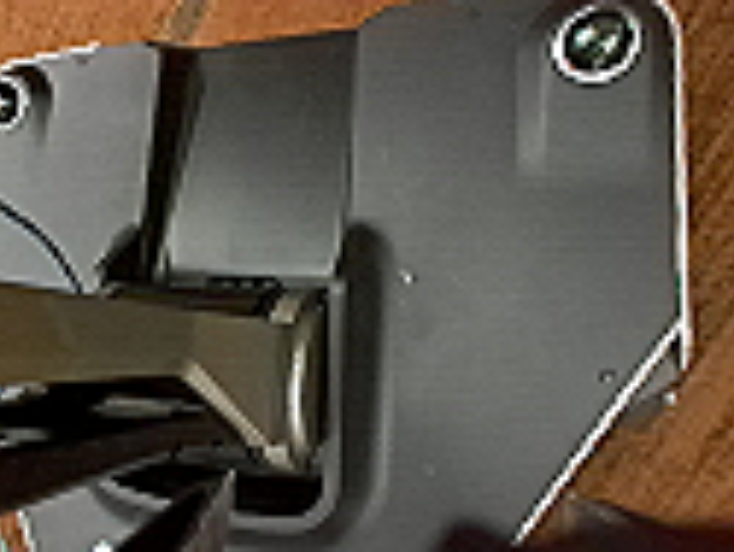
**Which of the two, the surface at column 337, row 79 or the surface at column 14, row 437, is further from the camera?**
the surface at column 337, row 79

**Of the surface at column 220, row 143 and the surface at column 460, row 355, which is a longer way from the camera?**
the surface at column 220, row 143

**What's the depth to the surface at column 249, row 255?**
46.0 cm

**What depth would a depth sensor at the camera report for the surface at column 384, row 419?**
38.4 cm

**distance from the surface at column 220, row 143 to the surface at column 460, row 355?**
29.2 cm

**From the camera, how far is the surface at column 349, row 431?**
38.4 cm

**how far away is the surface at column 349, row 431 from the surface at column 14, row 437**
22.4 cm

